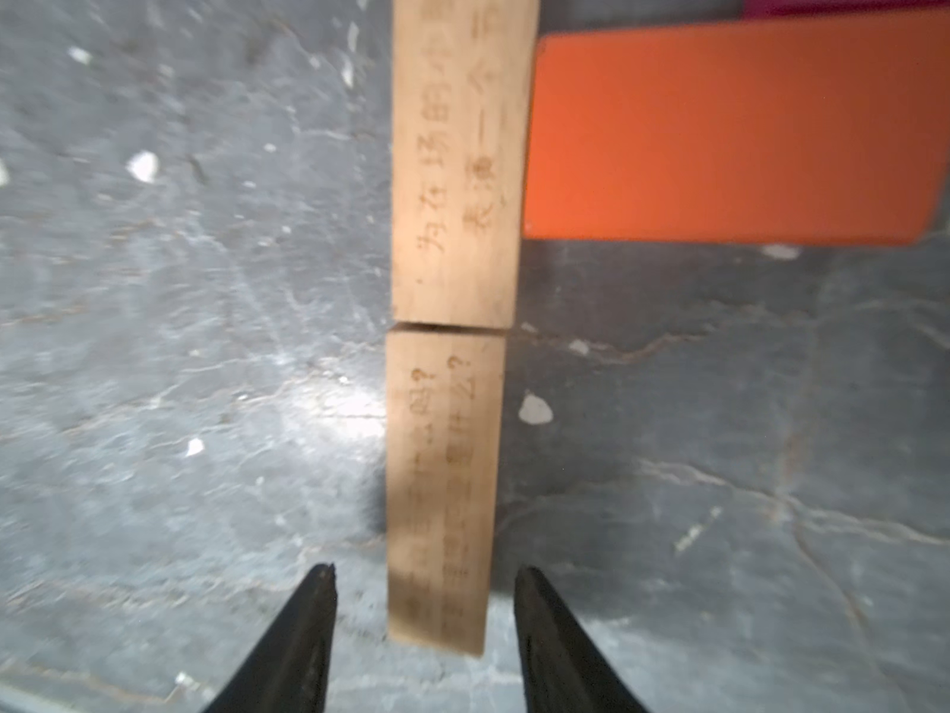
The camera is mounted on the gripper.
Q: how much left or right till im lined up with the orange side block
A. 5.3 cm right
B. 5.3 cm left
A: A.
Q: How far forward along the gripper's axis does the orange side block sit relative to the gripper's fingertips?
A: 0.7 cm
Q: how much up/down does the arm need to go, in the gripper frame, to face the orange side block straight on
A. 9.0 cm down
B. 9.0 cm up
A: B.
